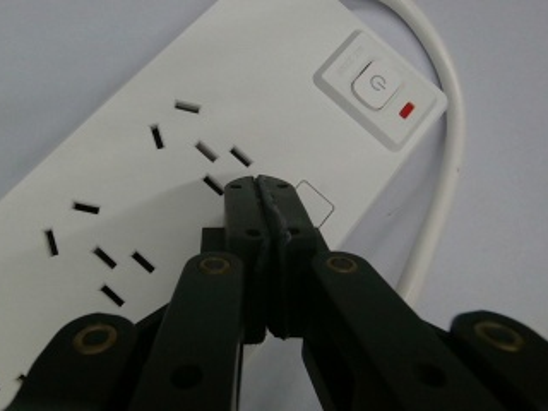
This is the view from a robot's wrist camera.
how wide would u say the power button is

0.013 m

